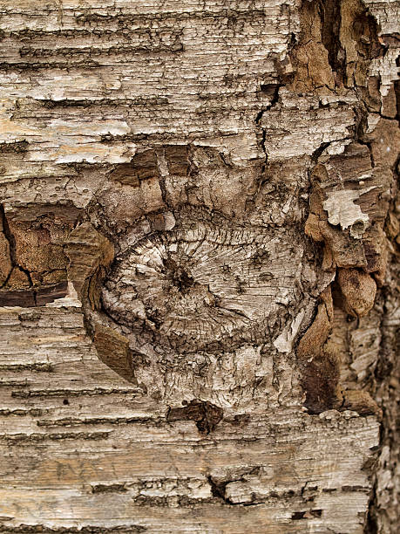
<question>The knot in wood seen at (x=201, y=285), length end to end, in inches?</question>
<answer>3.3 in</answer>
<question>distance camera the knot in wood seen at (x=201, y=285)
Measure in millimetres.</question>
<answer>333 mm</answer>
